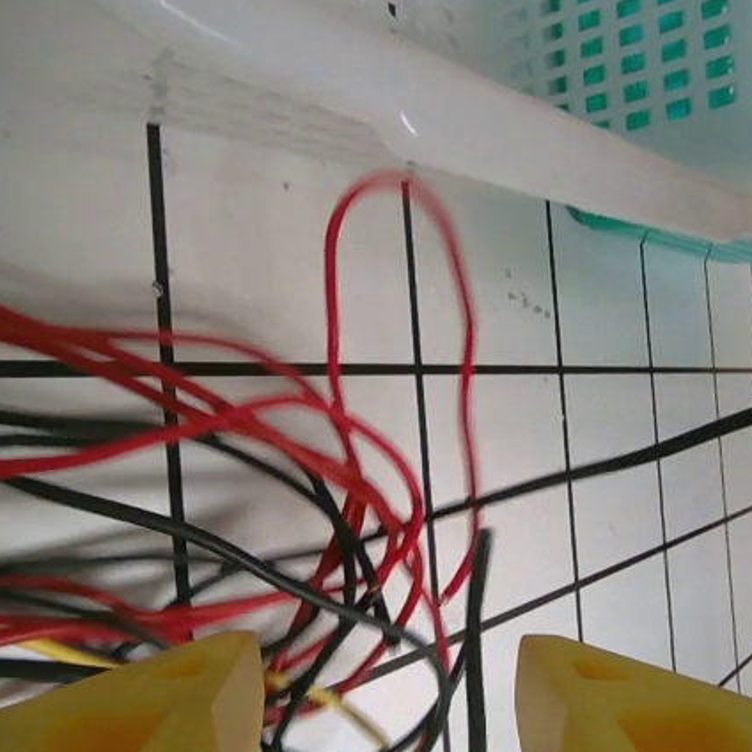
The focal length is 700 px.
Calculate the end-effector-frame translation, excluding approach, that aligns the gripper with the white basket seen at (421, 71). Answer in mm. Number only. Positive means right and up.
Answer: 5, 71
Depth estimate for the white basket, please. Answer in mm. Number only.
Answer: 99
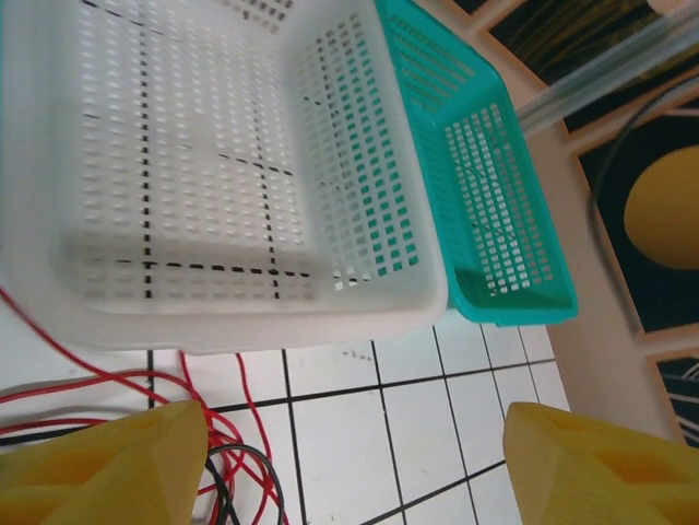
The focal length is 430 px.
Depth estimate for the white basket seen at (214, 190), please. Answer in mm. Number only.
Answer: 333
